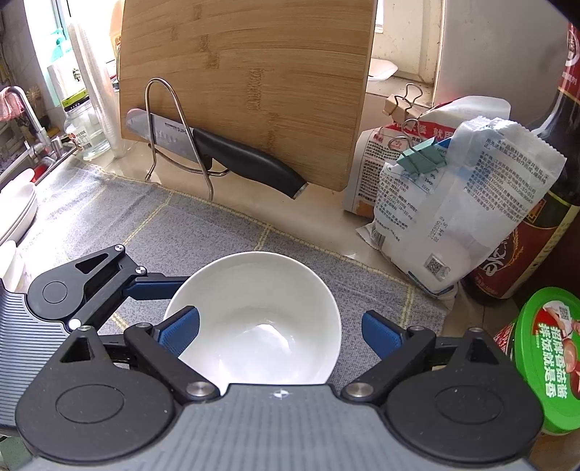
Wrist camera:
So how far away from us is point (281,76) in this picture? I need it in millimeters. 192 millimeters
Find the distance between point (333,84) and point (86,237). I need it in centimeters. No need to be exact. 34 centimeters
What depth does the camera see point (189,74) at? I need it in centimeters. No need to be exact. 23 centimeters
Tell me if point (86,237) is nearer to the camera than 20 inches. yes
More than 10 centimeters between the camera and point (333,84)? yes
